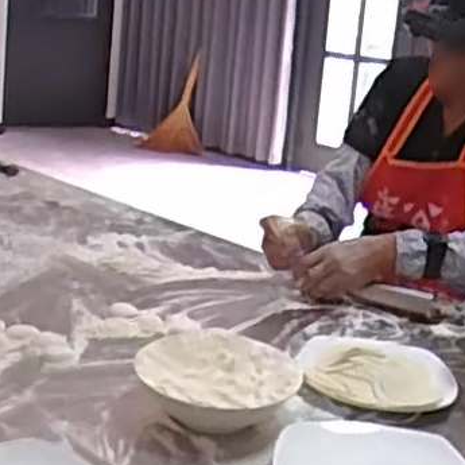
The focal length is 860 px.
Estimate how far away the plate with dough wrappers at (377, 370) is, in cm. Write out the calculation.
Opposite edges: (298, 365), (458, 386)
True span ≈ 18.9 cm
Apparent span = √((458 − 298)² + (386 − 365)²) = 161 px
Distance from the camera = focal length × true span / apparent span = 860 × 18.9 / 161 = 101.0 cm
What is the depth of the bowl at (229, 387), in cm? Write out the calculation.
Opposite edges: (136, 375), (302, 375)
True span ≈ 17.7 cm
Apparent span = 302 − 136 = 166 px
Distance from the camera = focal length × true span / apparent span = 860 × 17.7 / 166 = 91.7 cm
